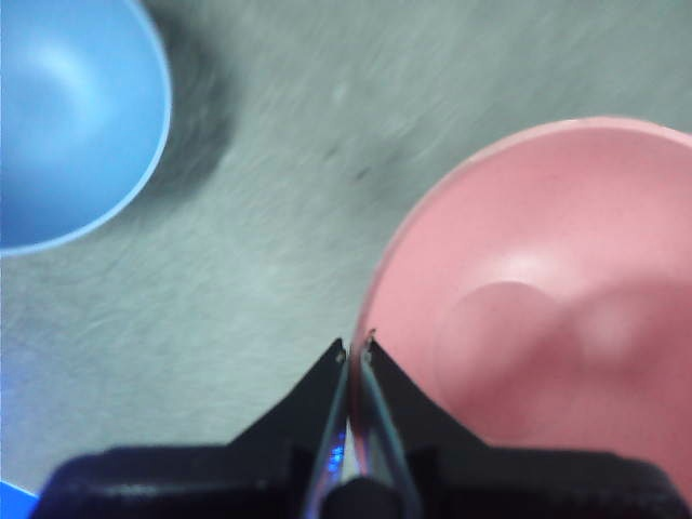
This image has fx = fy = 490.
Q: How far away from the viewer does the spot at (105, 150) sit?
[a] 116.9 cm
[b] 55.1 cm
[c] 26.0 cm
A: c
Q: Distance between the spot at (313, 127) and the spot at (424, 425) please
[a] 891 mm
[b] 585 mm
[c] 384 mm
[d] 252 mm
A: d
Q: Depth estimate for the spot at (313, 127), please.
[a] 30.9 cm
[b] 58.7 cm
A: a
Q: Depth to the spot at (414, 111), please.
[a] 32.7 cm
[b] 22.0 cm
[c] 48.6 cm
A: a
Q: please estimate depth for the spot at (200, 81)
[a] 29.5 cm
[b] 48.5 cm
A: a
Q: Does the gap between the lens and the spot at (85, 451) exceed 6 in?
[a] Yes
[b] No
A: a
